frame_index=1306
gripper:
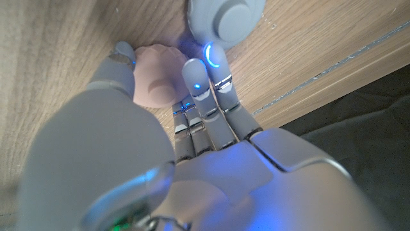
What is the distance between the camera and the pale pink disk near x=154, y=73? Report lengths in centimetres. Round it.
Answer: 13
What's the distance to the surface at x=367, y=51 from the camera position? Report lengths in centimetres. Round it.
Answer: 25
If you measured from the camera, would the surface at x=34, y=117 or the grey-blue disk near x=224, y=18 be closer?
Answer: grey-blue disk near x=224, y=18
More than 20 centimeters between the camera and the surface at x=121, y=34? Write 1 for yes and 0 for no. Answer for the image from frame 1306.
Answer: 0
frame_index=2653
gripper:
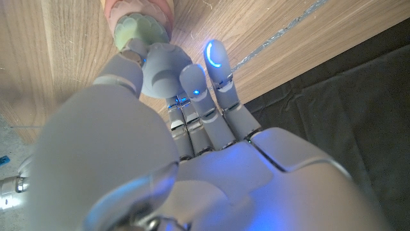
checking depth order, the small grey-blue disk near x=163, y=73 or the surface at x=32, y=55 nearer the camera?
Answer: small grey-blue disk near x=163, y=73
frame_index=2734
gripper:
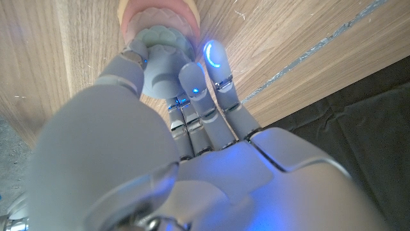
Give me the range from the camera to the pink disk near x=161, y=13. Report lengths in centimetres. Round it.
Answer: 13
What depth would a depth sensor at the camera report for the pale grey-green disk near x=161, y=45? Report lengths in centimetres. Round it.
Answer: 12
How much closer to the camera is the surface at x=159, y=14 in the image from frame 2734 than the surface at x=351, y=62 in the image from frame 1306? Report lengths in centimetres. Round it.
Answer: 14
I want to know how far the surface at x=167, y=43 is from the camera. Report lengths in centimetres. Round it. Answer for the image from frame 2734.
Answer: 13
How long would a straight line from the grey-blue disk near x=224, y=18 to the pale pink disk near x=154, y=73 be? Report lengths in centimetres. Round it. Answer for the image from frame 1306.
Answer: 7
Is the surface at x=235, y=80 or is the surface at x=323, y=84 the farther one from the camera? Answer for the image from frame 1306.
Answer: surface at x=323, y=84
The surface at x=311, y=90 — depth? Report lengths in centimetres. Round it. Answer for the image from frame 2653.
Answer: 46
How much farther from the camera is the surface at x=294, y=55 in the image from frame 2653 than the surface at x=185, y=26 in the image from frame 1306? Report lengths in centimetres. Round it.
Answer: 26
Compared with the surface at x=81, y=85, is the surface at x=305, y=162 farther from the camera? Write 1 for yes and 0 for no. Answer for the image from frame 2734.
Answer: 0
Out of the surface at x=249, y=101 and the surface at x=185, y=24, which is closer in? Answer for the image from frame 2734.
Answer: surface at x=185, y=24
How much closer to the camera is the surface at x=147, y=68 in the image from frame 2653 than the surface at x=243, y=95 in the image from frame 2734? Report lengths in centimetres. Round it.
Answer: 23
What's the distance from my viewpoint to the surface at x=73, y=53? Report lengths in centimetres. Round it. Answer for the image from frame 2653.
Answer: 25
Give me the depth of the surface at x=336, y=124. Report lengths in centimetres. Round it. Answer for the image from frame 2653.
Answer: 41
